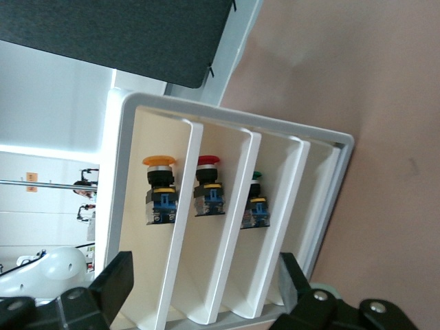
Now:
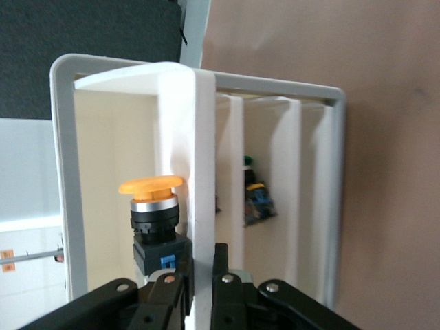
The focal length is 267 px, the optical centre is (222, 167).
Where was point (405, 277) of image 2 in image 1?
[356, 301]
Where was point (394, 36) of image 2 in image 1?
[408, 105]
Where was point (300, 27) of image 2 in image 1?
[335, 62]
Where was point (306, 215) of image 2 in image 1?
[294, 230]
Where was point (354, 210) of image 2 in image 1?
[335, 237]
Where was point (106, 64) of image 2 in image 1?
[161, 103]
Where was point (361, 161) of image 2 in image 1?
[351, 200]
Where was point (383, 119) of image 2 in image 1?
[378, 172]
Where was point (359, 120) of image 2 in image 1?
[360, 166]
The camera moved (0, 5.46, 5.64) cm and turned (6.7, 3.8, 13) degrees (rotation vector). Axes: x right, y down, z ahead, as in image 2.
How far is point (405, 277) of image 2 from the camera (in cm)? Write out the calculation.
In image 1: (356, 301)
Lens distortion: small
With the camera's turn undone = (356, 301) rotated by (-6.7, -3.8, -13) degrees = (372, 303)
Disparity in x = 372 - 405 = -33 px
Pixels from centre = 372 - 222 = 150 px
Depth = (focal length * move right - pixels from centre * move ahead) / disparity = (267 * 0 - 150 * 5.64) / (-33) = (0 - 846) / (-33) = -846 / (-33) = 25.6 cm
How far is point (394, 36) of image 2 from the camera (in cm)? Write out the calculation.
In image 1: (408, 105)
Lens distortion: small
With the camera's turn undone = (408, 105) rotated by (-6.7, -3.8, -13) degrees = (365, 103)
Disparity in y = 103 - 36 = 67 px
Pixels from centre = 103 - 167 = -64 px
Depth = (focal length * move down - pixels from centre * move ahead) / disparity = (267 * 5.46 - (-64) * 5.64) / 67 = (1457.82 - (-360.96)) / 67 = 1818.78 / 67 = 27.1 cm
